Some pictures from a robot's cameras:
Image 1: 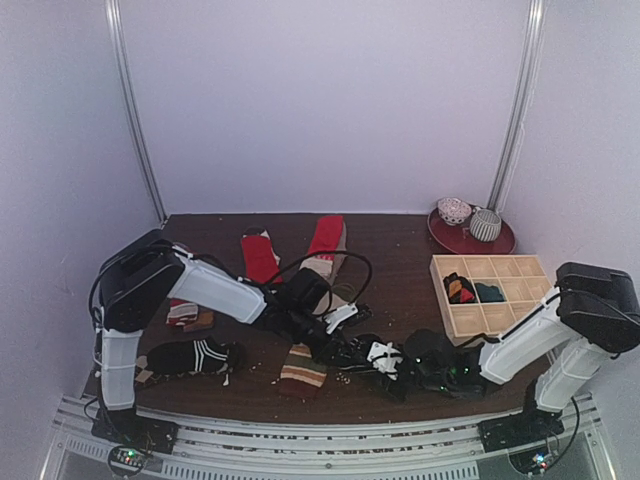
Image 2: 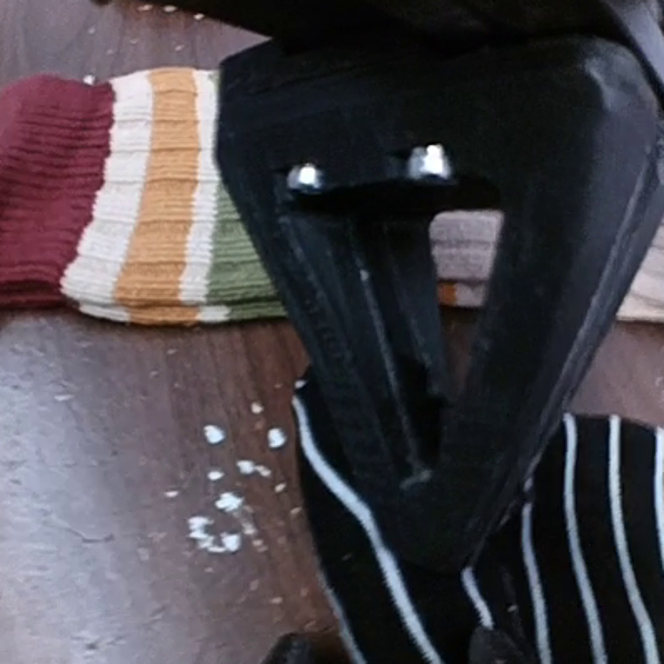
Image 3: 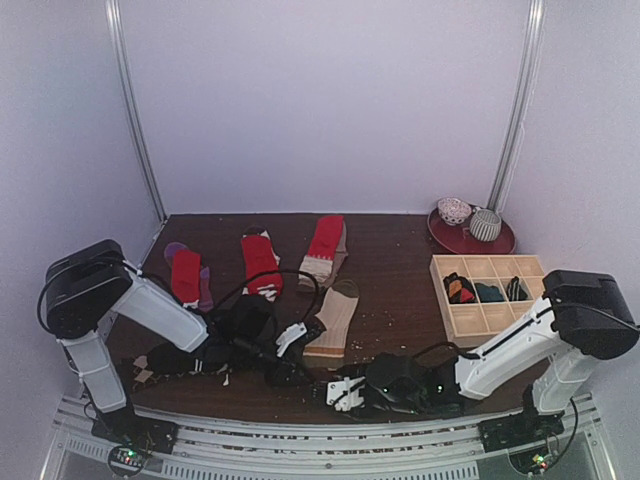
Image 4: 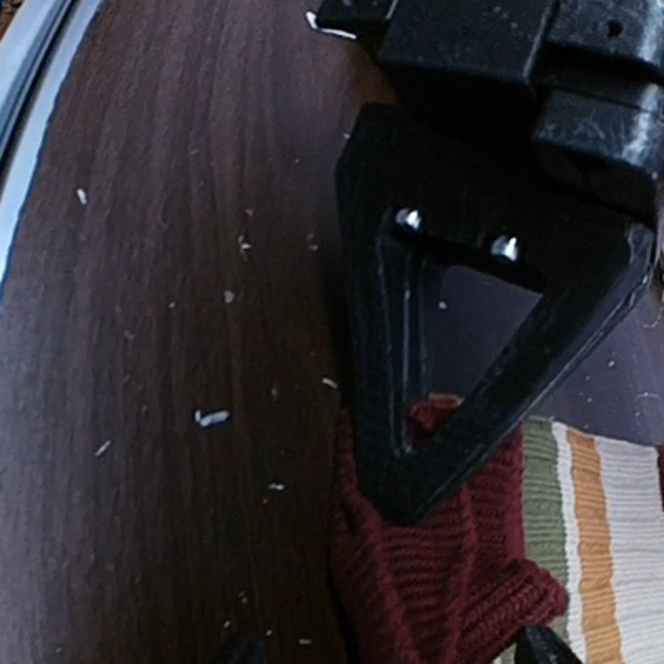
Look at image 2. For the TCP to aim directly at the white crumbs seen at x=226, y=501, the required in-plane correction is 3.3 centimetres to the left and 1.7 centimetres up.
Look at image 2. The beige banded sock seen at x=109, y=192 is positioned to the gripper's left.
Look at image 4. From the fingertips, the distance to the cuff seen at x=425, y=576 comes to 2.3 centimetres.
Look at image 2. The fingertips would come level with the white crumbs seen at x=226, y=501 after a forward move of 2.5 centimetres.
